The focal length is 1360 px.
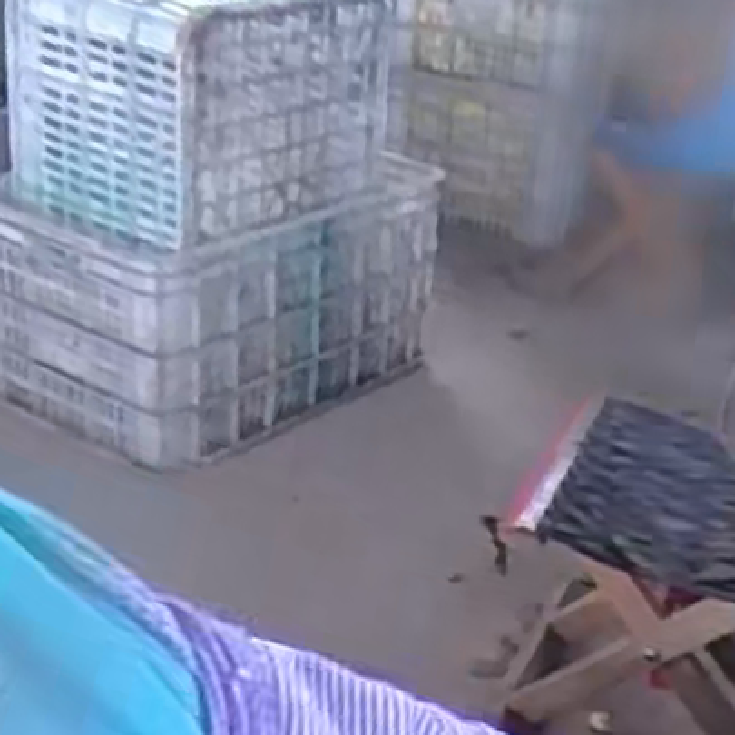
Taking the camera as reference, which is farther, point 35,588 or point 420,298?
point 420,298

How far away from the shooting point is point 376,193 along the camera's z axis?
5.673 feet

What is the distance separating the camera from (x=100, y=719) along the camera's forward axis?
0.761ft

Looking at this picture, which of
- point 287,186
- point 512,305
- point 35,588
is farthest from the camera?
point 512,305

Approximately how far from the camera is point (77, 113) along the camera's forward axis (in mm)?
1563

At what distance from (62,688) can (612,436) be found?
103.9 centimetres

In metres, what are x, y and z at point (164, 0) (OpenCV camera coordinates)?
(-0.213, -0.387, 1.461)

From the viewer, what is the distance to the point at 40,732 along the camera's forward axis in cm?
22.5

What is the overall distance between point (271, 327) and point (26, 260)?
11.36 inches

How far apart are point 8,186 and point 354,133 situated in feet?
1.356

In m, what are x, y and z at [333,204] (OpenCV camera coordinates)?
(-0.041, -0.198, 1.665)

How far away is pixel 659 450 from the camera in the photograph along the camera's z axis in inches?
47.98

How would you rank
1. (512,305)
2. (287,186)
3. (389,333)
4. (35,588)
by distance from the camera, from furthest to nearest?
(512,305)
(389,333)
(287,186)
(35,588)

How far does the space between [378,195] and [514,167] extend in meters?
0.686

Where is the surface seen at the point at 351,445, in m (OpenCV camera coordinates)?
(-0.020, 0.096, 1.683)

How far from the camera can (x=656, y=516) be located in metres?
1.112

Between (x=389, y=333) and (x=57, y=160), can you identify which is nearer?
(x=57, y=160)

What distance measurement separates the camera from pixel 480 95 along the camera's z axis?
229.5 centimetres

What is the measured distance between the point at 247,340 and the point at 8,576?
1371 mm

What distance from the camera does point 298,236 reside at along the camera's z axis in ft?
5.300

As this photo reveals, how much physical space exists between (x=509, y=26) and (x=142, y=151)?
90.3cm

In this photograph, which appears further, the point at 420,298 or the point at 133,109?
the point at 420,298

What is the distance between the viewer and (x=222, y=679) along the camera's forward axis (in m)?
0.254
